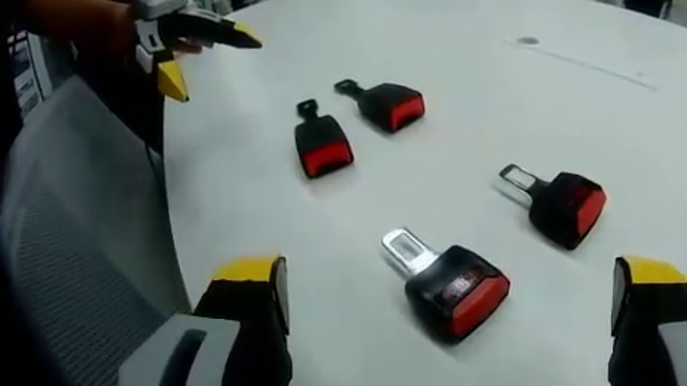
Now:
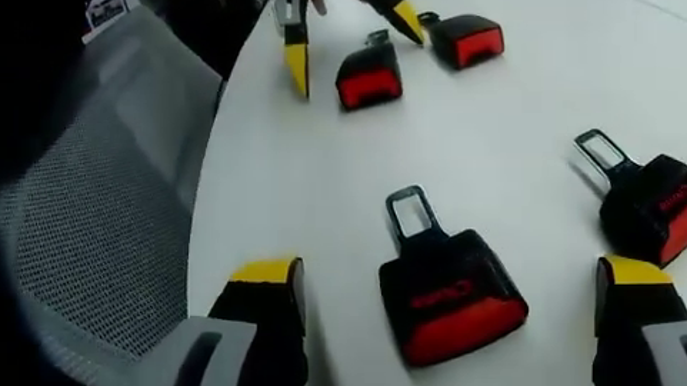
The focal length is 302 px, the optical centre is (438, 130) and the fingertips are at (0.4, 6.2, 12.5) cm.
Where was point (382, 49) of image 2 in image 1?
[324, 122]
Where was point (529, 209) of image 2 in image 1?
[479, 225]
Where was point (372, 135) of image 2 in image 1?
[339, 196]
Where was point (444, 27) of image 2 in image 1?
[376, 99]
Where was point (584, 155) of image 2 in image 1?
[508, 183]
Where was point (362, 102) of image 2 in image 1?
[322, 170]
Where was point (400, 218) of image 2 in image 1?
[391, 252]
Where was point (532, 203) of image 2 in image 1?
[479, 221]
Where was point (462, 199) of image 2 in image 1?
[430, 229]
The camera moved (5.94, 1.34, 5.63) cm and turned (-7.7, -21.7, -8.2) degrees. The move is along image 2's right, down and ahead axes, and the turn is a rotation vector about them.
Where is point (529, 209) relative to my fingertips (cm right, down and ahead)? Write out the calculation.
Same point in image 1: (479, 225)
Lens distortion: small
With the camera's turn undone = (479, 225) rotated by (7.7, 21.7, 8.2) degrees = (591, 204)
Parallax in x = 591 - 529 = 62 px
Pixels from centre = 591 - 438 = 153 px
Depth = (focal length · move right - pixels from centre · move ahead) / parallax = (302 · 5.94 - 153 · 5.63) / 62 = (1793.88 - 861.39) / 62 = 932.49 / 62 = 15.0 cm
Right of the camera ≈ 4.8 cm
Down from the camera ≈ 4.1 cm
Offset = (right, down, depth) - fingertips = (4.8, 4.1, 15.0) - (0.4, 6.2, 12.5) = (4.4, -2.1, 2.5) cm
Between the fingers? no
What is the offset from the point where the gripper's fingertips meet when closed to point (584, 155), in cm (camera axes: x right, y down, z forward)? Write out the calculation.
Same point in image 1: (508, 183)
Lens distortion: too large to triangulate
Estimated depth ≈ 16.9 cm
Right of the camera ≈ 9.0 cm
Down from the camera ≈ 1.5 cm
Offset = (right, down, depth) - fingertips = (9.0, 1.5, 16.9) - (0.4, 6.2, 12.5) = (8.6, -4.7, 4.4) cm
Between the fingers? no
